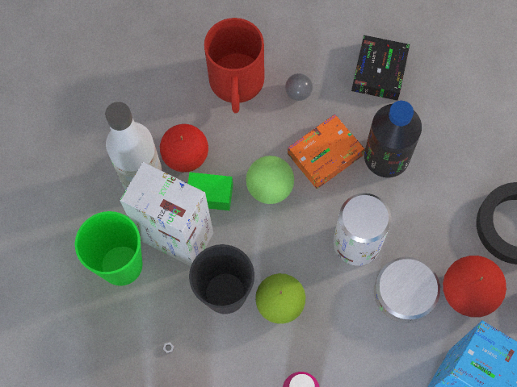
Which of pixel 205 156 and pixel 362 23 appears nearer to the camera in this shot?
pixel 205 156

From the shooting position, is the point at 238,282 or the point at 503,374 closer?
the point at 503,374

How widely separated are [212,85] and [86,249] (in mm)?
307

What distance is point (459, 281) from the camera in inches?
46.47

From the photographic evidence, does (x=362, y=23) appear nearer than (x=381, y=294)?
No

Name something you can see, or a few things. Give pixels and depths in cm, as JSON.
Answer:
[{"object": "box", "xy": [168, 214], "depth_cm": 110.3}, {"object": "can", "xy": [361, 229], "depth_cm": 114.9}]

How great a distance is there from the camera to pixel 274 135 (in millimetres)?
1324

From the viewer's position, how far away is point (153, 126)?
1331 millimetres

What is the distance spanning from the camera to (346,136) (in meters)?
1.292

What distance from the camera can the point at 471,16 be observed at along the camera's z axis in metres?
1.383

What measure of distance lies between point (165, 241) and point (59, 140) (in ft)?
0.829

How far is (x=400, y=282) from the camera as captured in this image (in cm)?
121.5

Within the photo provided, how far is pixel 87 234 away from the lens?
118.4 centimetres

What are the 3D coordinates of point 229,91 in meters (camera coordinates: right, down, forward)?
(-0.041, -0.145, 1.306)

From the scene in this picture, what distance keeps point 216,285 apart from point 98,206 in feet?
0.670

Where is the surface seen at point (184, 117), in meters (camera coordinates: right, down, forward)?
(-0.108, -0.111, 1.335)

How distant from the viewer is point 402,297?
120.8 centimetres

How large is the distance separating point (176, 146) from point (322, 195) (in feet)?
0.712
